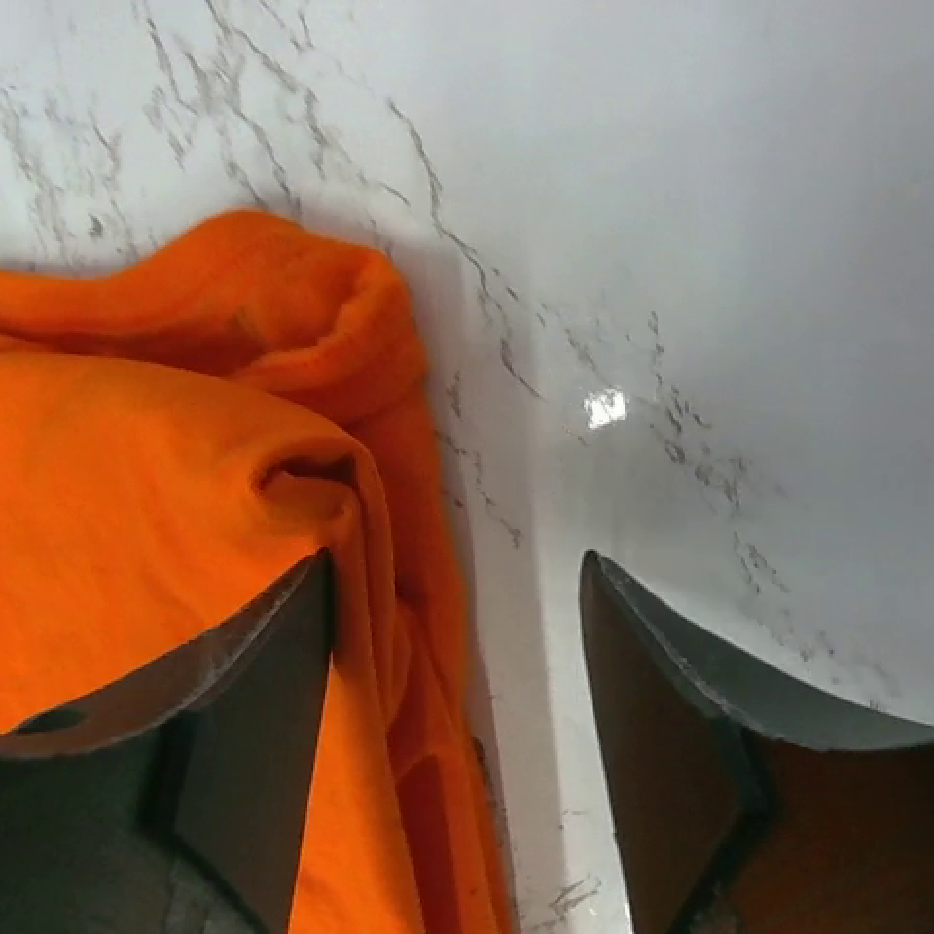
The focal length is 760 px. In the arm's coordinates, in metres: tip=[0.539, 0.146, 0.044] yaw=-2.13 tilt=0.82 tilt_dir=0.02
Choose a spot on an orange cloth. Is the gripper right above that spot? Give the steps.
Orange cloth: pixel (143, 438)
Where the gripper would land: (512, 542)
Gap right in the image: about -0.077 m
Gap up in the image: about 0.023 m
Image right, in the arm's axes = (cos(yaw), sin(yaw)) = (cos(-2.13), sin(-2.13)) = (-0.531, -0.848)
Image up, in the arm's axes = (-sin(yaw), cos(yaw)) = (0.848, -0.531)
Move = gap right * image right + gap up * image up = -0.077 * (-0.531, -0.848) + 0.023 * (0.848, -0.531) = (0.060, 0.053) m
New position = tip + move = (0.539, 0.146) + (0.060, 0.053) = (0.599, 0.199) m
Length of the move = sqrt(0.060^2 + 0.053^2) = 0.080 m
Lined up (within 0.02 m)? 0.080 >= 0.02, so no
